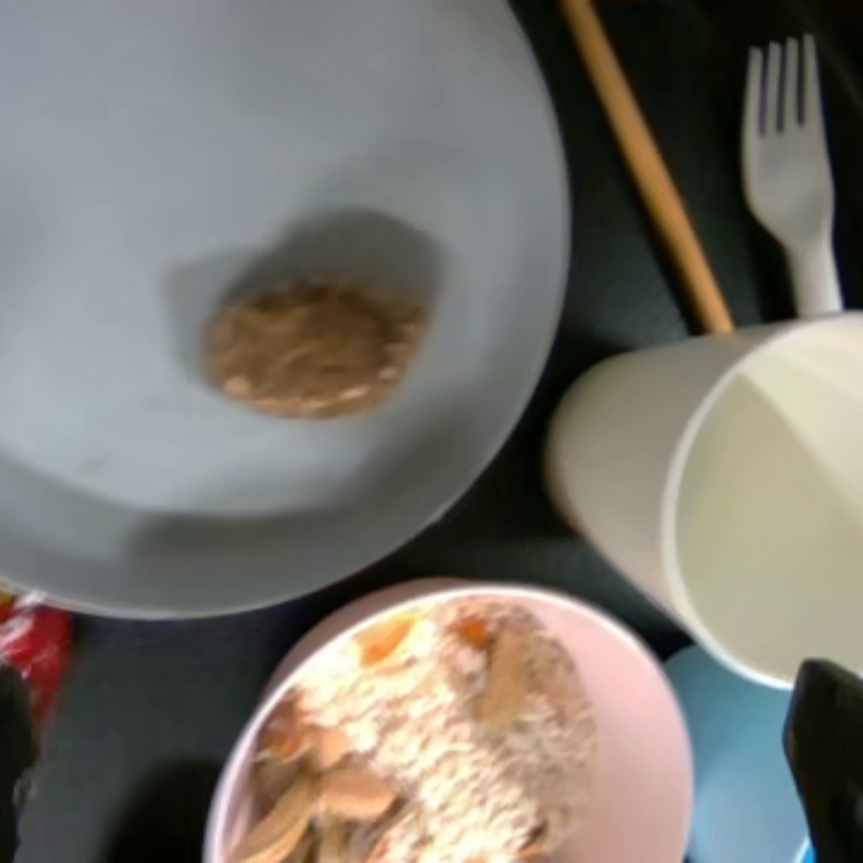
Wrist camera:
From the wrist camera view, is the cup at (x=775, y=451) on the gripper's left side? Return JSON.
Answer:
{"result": false}
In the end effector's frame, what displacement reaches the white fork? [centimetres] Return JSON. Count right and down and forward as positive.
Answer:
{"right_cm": 11.1, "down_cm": -3.5, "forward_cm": 16.8}
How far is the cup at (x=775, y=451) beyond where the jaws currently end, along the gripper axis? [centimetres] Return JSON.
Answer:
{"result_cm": 10.4}
